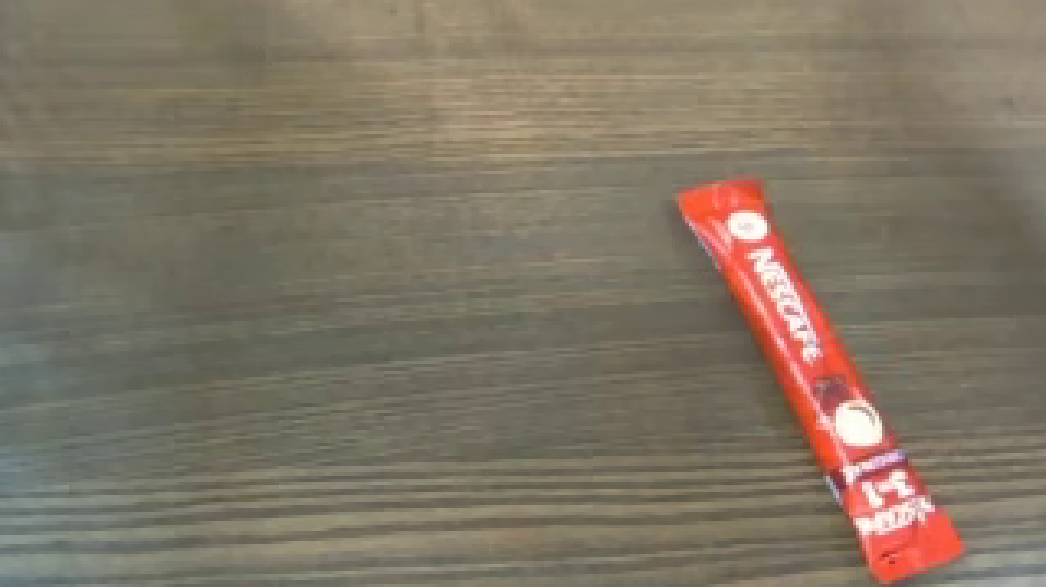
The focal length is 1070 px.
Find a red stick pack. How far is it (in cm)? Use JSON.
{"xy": [906, 532], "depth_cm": 34.5}
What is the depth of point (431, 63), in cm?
42.6
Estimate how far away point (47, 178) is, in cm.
37.8
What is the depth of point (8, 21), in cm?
41.1
